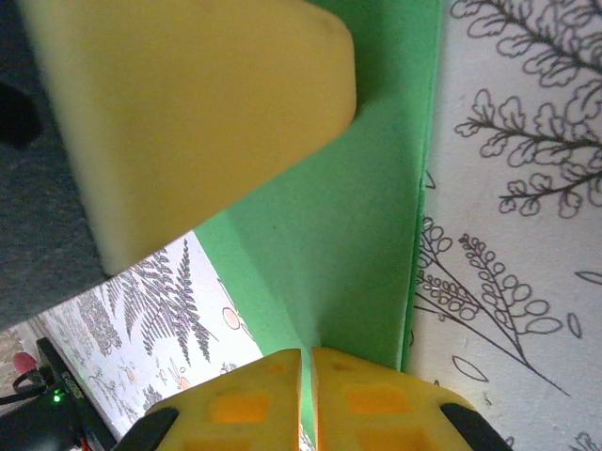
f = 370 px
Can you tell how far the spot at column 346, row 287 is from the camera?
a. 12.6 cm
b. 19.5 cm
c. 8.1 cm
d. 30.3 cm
c. 8.1 cm
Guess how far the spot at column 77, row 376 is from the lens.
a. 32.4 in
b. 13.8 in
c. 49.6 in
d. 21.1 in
b. 13.8 in
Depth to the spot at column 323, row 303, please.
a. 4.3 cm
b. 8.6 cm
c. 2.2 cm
b. 8.6 cm
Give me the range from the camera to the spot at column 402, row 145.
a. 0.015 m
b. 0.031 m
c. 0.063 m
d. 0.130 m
c. 0.063 m
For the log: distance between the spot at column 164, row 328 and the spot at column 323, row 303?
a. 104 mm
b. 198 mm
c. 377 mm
a. 104 mm
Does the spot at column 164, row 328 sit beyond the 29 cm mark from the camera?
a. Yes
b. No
b. No
